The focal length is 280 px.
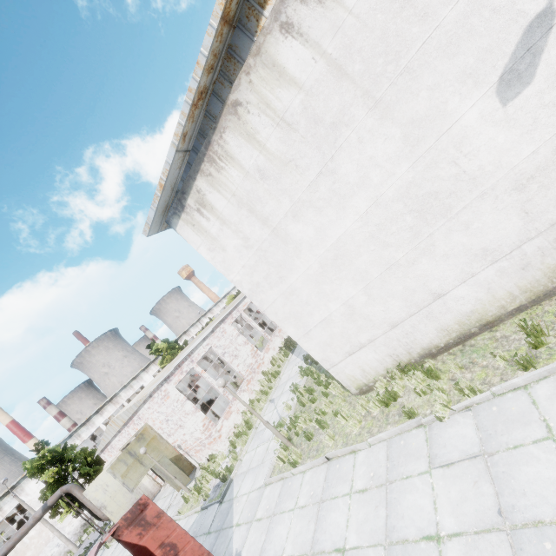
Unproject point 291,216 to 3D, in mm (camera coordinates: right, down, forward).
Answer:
(336, -1528, 6938)

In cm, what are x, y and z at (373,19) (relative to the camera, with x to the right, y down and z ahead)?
(170, -458, 493)

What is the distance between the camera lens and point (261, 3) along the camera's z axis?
5398mm

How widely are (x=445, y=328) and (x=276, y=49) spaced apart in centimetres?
722

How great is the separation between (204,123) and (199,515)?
47.3 ft

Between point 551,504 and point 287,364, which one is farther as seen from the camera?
point 287,364

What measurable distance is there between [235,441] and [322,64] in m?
14.9

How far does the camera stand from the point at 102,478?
60.4 feet

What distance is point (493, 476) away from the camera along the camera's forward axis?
13.8 ft

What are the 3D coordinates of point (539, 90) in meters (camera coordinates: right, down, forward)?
(4.31, -3.08, 4.57)

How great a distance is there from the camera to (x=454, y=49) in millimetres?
4730

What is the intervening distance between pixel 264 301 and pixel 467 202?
5482 millimetres

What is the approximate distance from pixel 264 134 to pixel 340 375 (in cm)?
695

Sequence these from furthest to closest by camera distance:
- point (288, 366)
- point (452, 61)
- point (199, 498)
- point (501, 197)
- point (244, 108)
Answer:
point (288, 366)
point (199, 498)
point (244, 108)
point (501, 197)
point (452, 61)

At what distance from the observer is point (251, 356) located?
65.2 feet

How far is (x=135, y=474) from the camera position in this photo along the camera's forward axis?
14.9m

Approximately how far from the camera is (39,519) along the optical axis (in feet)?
62.0

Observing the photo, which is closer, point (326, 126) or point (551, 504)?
point (551, 504)

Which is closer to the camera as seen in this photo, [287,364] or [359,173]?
[359,173]

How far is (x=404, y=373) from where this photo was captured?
7.38m

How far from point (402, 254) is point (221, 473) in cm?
1169

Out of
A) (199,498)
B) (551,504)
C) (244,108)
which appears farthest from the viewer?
(199,498)

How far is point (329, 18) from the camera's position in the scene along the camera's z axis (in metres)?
5.13
